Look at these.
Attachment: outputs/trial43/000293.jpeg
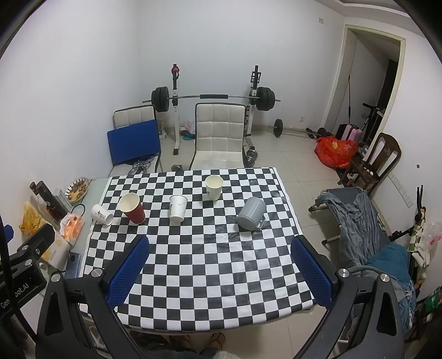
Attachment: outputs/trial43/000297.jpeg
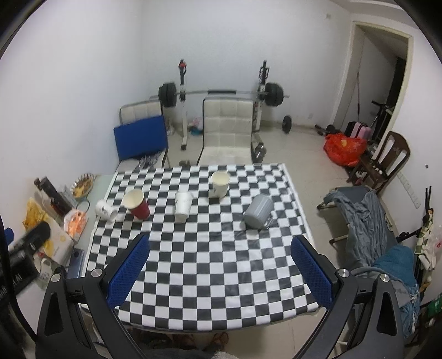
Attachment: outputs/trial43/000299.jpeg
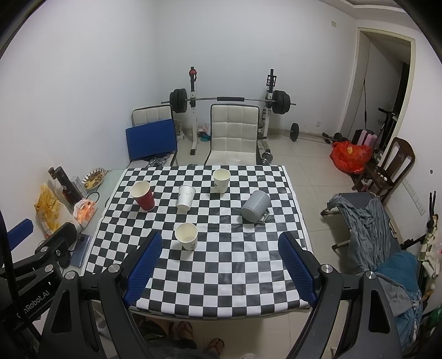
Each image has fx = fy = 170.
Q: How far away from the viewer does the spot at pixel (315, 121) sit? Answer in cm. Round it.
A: 246
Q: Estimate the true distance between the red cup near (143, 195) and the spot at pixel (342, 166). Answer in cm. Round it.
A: 245
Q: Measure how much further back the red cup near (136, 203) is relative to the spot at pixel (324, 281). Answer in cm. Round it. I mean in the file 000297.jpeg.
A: 49
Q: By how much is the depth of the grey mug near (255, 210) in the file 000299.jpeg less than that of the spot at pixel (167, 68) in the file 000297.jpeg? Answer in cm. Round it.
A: 118
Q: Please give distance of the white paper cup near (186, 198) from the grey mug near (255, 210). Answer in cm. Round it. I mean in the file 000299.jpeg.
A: 28
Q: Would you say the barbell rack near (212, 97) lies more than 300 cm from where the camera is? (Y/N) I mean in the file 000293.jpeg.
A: N.
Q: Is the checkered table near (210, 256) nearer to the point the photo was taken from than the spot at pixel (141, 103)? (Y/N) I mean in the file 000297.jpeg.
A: Y.
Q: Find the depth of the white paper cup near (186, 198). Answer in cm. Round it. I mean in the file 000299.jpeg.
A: 67
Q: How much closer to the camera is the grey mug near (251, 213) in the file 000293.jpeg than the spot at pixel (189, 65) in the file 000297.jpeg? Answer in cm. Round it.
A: 119
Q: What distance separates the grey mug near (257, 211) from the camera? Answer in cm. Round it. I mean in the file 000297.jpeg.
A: 58
